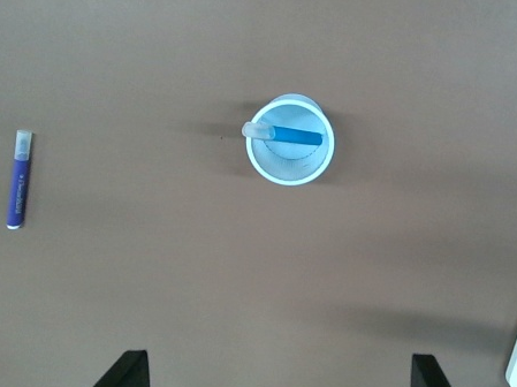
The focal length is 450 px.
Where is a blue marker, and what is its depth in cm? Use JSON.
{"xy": [20, 172], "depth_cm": 55.1}
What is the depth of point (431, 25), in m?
0.514
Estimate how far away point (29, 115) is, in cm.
53.9
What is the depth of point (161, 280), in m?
0.612
